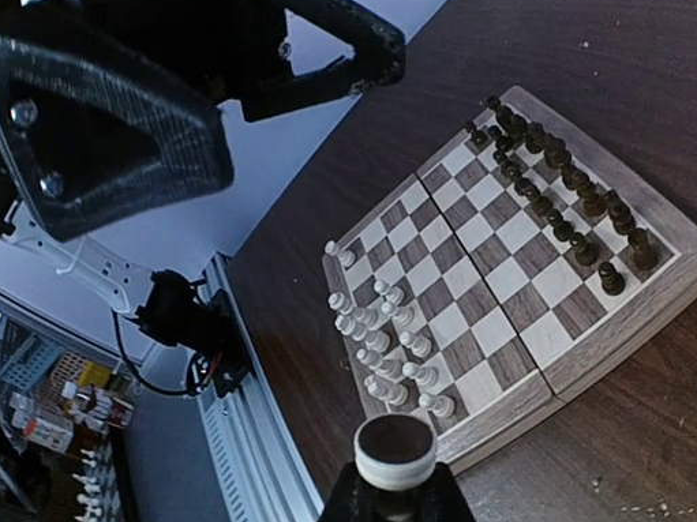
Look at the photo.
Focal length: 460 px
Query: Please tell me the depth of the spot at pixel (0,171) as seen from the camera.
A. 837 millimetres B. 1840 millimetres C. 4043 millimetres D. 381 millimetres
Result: D
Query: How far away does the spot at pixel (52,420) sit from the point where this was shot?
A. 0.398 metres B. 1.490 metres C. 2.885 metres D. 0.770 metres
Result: D
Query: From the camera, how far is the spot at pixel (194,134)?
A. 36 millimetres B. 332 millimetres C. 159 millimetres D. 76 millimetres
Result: D
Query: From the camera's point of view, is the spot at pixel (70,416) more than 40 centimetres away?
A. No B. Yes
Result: B
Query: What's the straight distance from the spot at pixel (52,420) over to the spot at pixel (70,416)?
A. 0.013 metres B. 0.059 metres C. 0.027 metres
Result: B
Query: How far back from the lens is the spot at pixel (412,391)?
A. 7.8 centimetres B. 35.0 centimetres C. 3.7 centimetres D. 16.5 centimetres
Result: B
